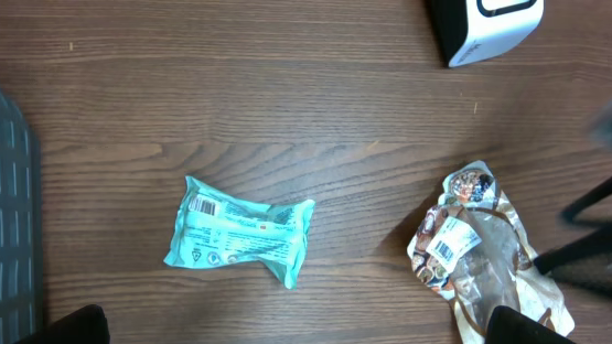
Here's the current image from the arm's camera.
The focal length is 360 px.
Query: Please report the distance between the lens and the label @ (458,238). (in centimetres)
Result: It's about 35.0 cm away.
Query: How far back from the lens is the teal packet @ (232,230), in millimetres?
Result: I'd say 326 mm.
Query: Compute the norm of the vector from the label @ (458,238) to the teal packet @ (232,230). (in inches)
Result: Around 8.6 in.
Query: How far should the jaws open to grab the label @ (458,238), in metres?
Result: The label @ (458,238): about 0.034 m.
